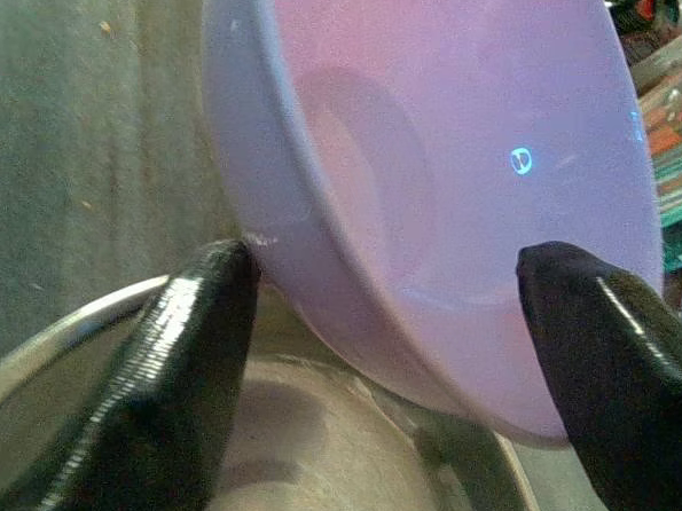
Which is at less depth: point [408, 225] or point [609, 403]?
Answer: Point [609, 403].
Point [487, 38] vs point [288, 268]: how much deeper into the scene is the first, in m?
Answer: My estimate is 0.08 m.
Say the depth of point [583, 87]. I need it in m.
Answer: About 0.18 m.
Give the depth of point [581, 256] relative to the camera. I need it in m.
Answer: Estimated at 0.09 m.
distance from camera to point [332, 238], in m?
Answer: Close to 0.07 m.
